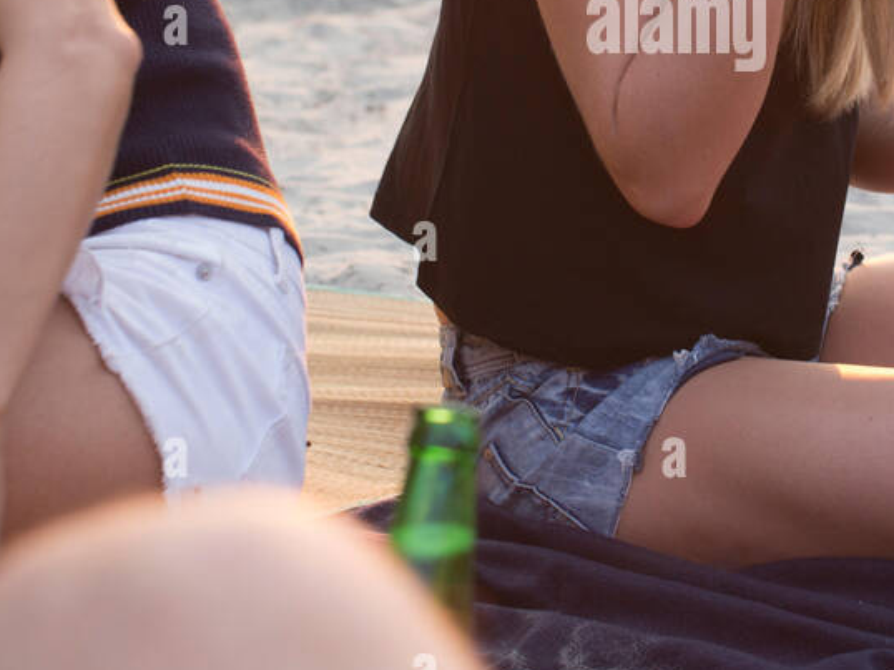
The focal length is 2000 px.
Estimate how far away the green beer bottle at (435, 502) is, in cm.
138.6
